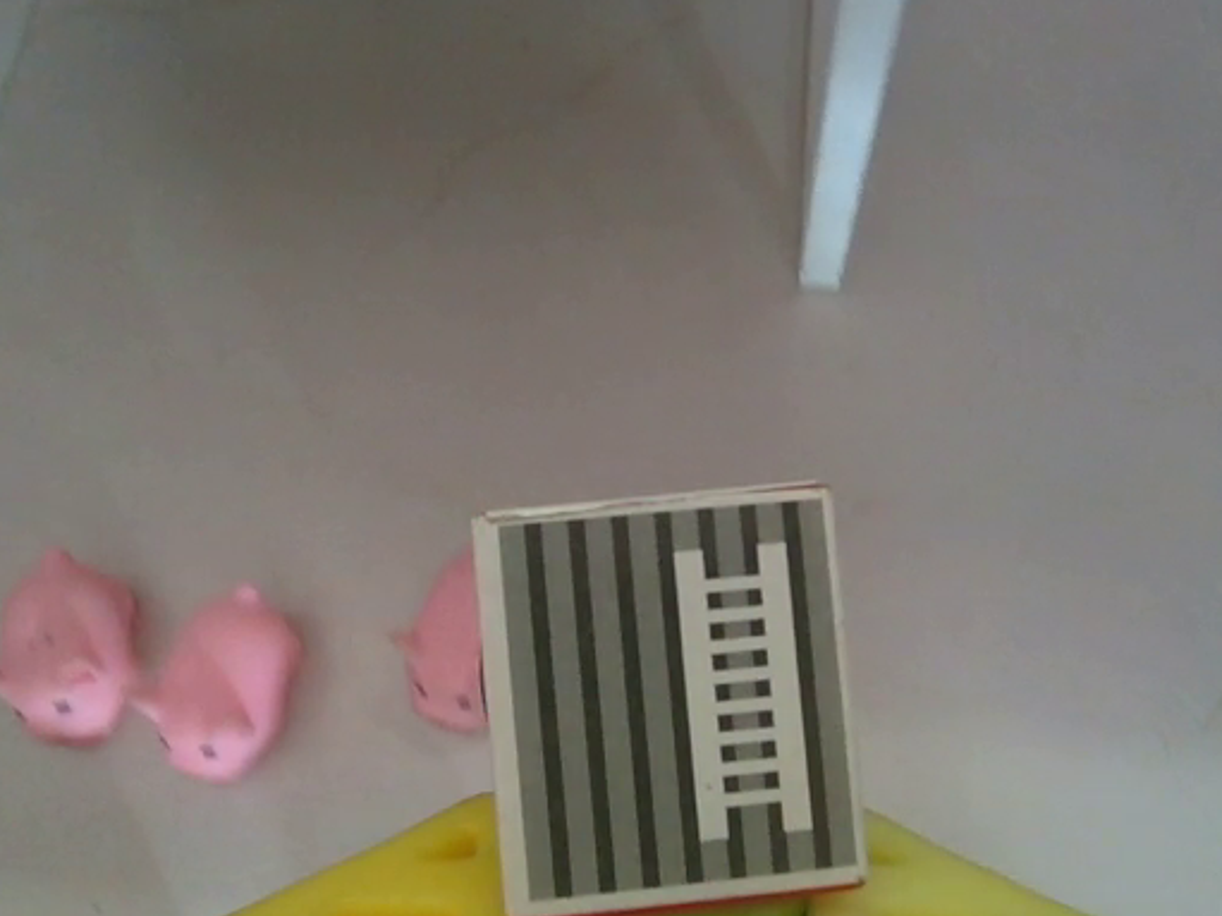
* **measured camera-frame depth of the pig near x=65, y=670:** 0.233 meters
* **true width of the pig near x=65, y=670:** 0.035 meters
